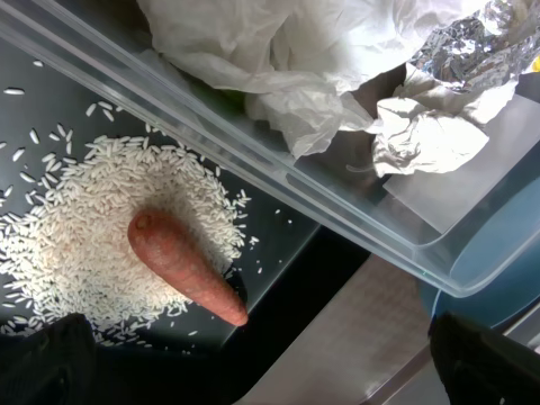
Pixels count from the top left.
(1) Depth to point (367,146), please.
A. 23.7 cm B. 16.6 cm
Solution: A.
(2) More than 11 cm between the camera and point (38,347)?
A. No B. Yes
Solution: A.
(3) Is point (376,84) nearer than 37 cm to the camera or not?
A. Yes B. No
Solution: A.
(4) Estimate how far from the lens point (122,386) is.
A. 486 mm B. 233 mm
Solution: B.
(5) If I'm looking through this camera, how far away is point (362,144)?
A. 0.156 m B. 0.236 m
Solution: B.
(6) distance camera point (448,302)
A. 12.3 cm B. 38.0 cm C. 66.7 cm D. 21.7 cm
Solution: B.
